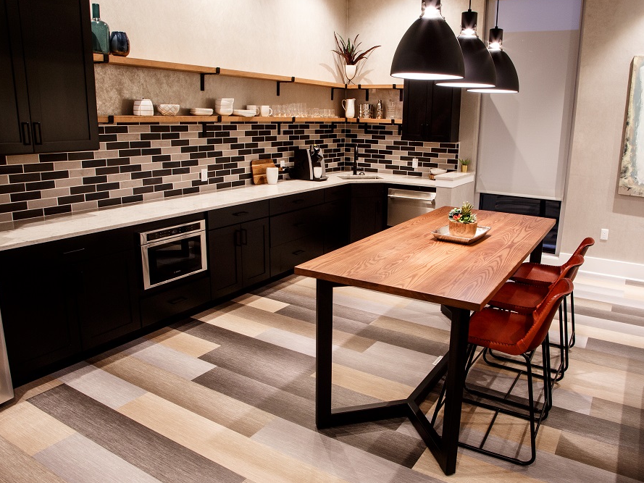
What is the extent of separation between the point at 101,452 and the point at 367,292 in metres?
2.77

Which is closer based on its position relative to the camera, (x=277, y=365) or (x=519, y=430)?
(x=519, y=430)

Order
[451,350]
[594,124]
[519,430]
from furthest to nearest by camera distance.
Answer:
[594,124], [519,430], [451,350]

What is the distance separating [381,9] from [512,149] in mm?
2294

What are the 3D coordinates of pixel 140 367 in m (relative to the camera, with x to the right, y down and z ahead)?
(-1.16, 0.81, 3.37)

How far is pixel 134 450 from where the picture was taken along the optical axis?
2558mm

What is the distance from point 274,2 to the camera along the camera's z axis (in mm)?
5143

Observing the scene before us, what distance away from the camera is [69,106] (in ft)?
10.8

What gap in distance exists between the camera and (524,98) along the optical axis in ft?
17.4

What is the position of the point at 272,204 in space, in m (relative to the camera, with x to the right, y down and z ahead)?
(-0.44, -0.34, 4.67)

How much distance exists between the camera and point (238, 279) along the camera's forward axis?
14.8 feet

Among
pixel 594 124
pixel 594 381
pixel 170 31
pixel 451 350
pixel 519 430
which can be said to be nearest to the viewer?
pixel 451 350

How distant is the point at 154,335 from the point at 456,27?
14.5 feet

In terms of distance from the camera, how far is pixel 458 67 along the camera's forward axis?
2473mm

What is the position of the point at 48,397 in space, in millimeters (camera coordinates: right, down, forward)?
(-1562, 892, 3034)

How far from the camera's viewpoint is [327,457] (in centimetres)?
249

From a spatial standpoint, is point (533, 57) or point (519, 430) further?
point (533, 57)

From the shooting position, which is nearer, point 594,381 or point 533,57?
point 594,381

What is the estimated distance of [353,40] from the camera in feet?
20.5

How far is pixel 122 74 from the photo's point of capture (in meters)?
3.82

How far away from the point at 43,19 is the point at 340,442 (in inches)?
117

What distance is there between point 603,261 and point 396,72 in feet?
12.6

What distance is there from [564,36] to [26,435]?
5541 mm
